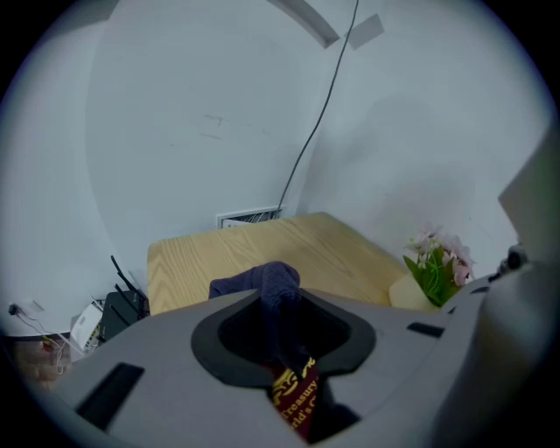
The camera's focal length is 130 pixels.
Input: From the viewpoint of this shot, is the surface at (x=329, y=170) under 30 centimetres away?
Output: no
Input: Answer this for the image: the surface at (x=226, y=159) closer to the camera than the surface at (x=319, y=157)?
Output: yes
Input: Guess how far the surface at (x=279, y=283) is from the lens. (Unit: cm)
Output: 9.5 centimetres
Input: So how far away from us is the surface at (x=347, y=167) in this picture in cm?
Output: 47.1 centimetres
